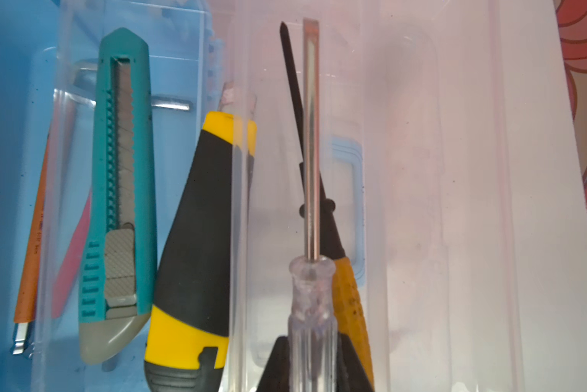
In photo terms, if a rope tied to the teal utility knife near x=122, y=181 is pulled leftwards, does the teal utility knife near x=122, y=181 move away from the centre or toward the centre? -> away from the centre
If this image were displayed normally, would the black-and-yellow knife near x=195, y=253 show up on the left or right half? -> left
